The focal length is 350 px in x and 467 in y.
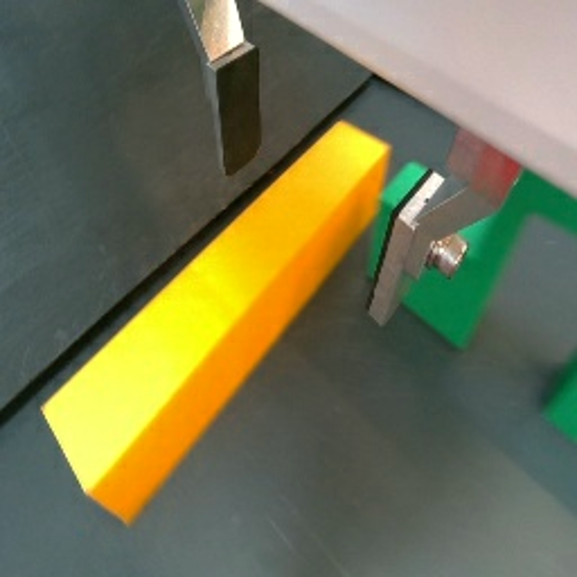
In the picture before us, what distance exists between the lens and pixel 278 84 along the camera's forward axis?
0.839ft

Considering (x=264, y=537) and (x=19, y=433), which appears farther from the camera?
(x=19, y=433)

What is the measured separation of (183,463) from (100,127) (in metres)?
0.145

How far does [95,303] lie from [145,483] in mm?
85

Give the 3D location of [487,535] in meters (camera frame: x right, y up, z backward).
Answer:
(0.083, -0.074, -0.141)

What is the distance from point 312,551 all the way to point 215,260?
0.105m

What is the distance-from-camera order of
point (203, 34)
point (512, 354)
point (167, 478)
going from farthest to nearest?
point (512, 354) > point (167, 478) > point (203, 34)

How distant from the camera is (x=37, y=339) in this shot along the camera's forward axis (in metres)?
0.179

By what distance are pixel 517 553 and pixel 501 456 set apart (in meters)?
0.029

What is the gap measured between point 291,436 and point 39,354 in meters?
0.133

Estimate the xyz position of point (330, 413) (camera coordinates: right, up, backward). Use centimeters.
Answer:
(2.3, -4.4, -17.0)

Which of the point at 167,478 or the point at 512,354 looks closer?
the point at 167,478

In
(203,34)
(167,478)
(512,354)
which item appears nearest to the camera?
(203,34)

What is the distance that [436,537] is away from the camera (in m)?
0.141

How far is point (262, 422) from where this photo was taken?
16.9 centimetres

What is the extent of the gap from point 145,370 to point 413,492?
0.392 ft

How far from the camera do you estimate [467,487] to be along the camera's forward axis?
15.0cm

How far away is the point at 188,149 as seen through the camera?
222 mm

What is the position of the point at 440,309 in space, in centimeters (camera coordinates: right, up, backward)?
(8.1, -0.7, -18.0)

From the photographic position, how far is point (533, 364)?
0.579ft

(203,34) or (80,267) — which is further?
(80,267)

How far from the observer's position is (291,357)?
0.186 m

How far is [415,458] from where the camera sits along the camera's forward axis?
15.7 centimetres
